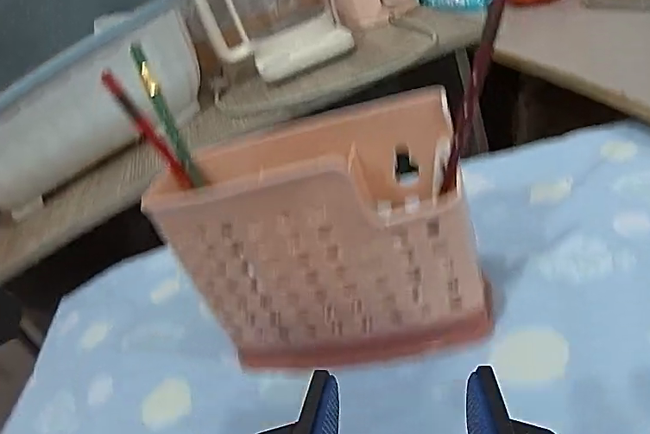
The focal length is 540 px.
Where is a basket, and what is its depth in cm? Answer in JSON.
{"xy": [318, 245], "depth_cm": 29.4}
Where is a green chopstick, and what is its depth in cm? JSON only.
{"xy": [136, 54], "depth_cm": 31.8}
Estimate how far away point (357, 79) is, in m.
0.62
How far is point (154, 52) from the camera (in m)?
0.61
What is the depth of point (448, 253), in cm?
30.3
